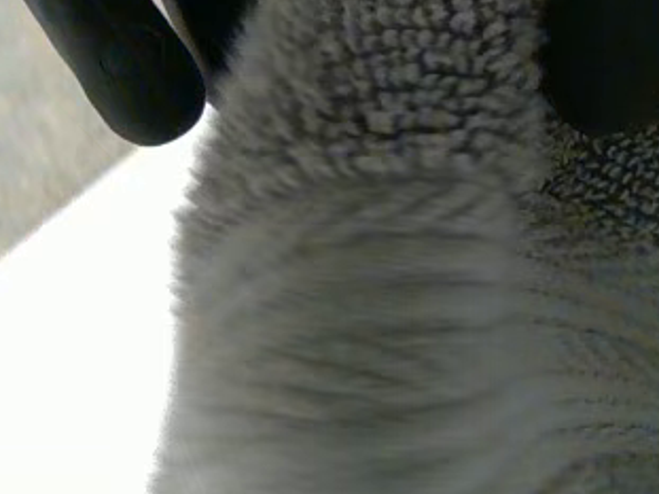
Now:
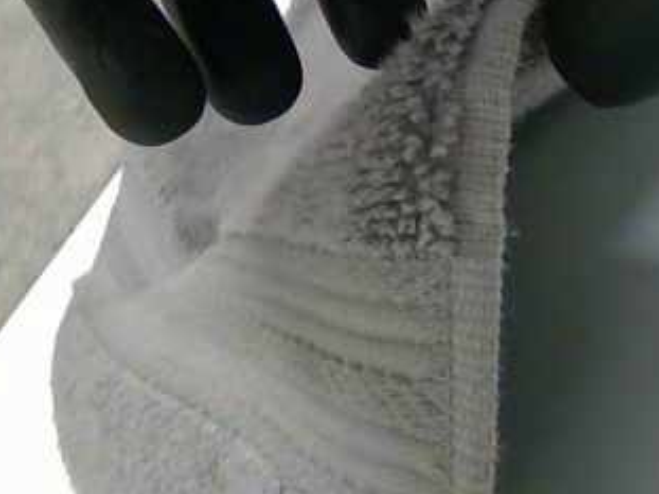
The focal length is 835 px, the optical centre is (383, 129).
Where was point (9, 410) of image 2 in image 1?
[76, 281]
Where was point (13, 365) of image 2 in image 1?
[90, 235]
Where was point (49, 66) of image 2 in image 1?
out of view
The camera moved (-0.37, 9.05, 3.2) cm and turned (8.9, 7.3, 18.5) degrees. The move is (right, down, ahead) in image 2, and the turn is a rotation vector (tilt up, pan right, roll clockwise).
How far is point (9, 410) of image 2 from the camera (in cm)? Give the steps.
Match in image 1: (76, 281)
Lens distortion: small
With the camera's turn undone = (76, 281) rotated by (-8.9, -7.3, -18.5) degrees = (25, 550)
Disparity in y = 550 - 410 = 140 px
Pixels from centre = 550 - 129 = 421 px
Depth = (focal length * move down - pixels from centre * move ahead) / disparity = (835 * 9.05 - 421 * 3.2) / 140 = (7556.75 - 1347.2) / 140 = 6209.55 / 140 = 44.4 cm
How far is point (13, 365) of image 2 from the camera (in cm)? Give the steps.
Match in image 1: (90, 235)
Lens distortion: small
With the camera's turn undone = (90, 235) rotated by (-8.9, -7.3, -18.5) degrees = (27, 494)
Disparity in y = 494 - 365 = 129 px
Pixels from centre = 494 - 129 = 365 px
Depth = (focal length * move down - pixels from centre * move ahead) / disparity = (835 * 9.05 - 365 * 3.2) / 129 = (7556.75 - 1168) / 129 = 6388.75 / 129 = 49.5 cm
